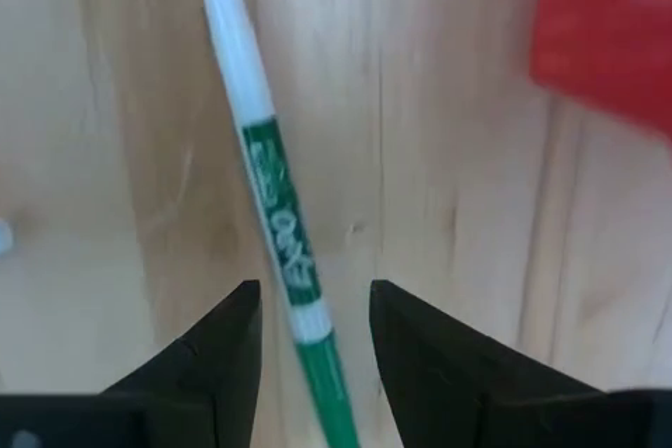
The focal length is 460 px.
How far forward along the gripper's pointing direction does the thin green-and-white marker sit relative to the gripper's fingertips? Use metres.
0.010 meters

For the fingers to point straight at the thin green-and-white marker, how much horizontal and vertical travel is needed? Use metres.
Left 0.009 meters; up 0.013 meters

